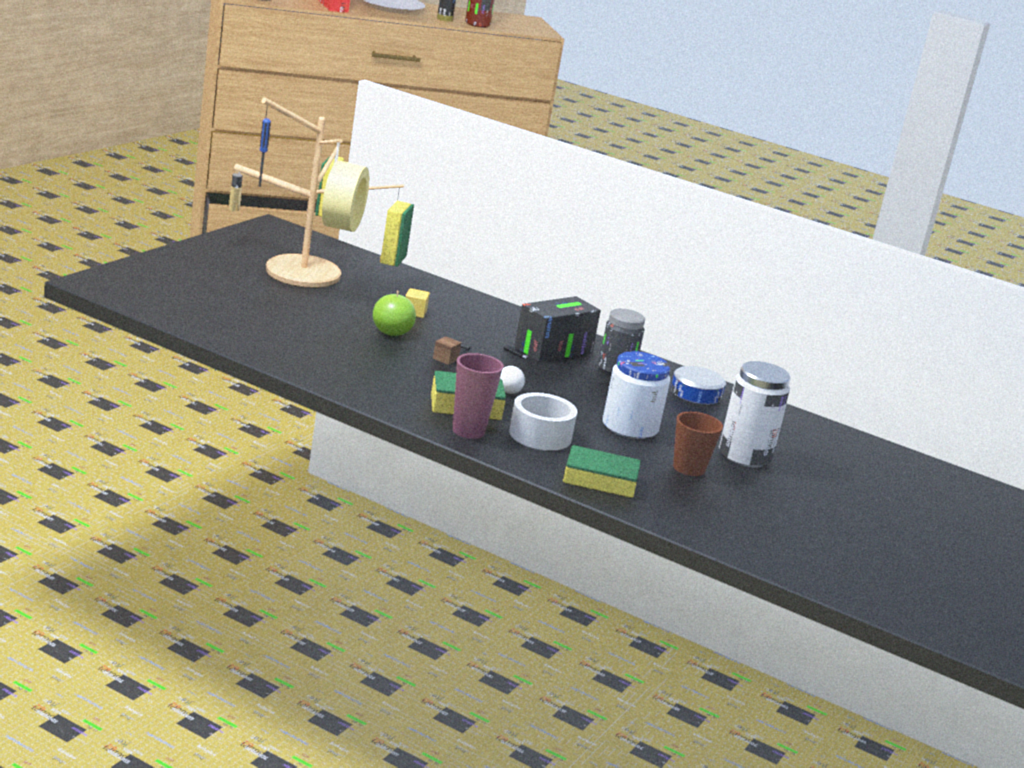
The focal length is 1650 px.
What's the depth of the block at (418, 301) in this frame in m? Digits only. 2.79
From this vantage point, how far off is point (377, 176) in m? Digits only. 3.34
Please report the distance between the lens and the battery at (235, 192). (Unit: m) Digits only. 2.89
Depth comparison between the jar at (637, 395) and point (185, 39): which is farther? point (185, 39)
